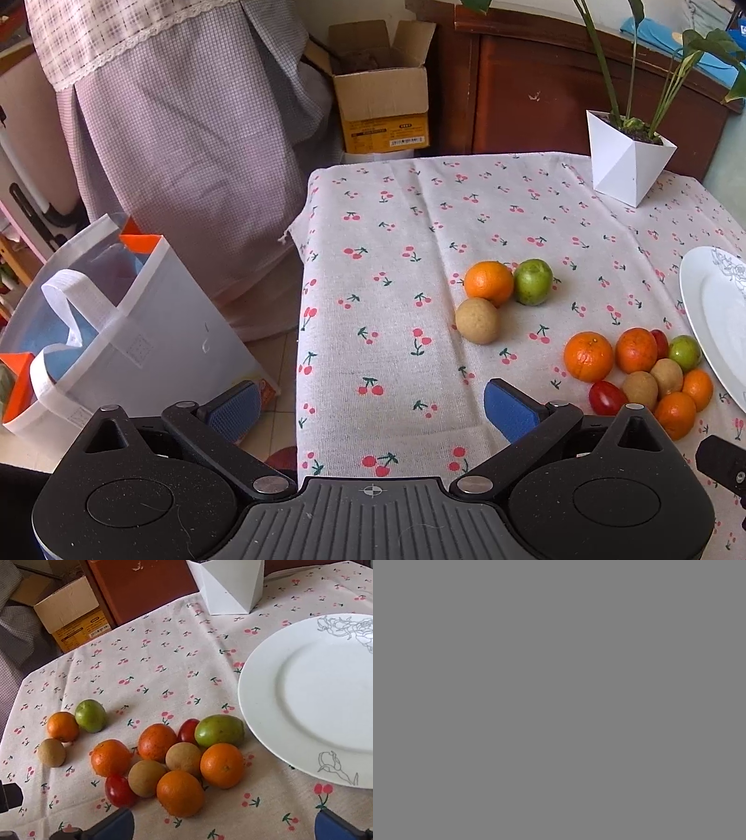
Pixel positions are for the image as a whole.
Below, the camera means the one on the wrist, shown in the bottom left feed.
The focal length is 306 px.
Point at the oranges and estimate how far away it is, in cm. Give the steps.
Position in the image: (221, 765)
Endpoints: (222, 742), (222, 788)
Size in the image = 788 − 742 = 46 px
True size ≈ 3.0 cm
Distance from the camera = focal length × true size / size in the image = 306 × 3.0 / 46 = 20.0 cm
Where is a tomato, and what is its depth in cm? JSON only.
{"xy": [120, 791], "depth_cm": 20.8}
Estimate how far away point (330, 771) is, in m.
0.181
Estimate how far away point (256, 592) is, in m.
0.353
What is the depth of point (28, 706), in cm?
34.0
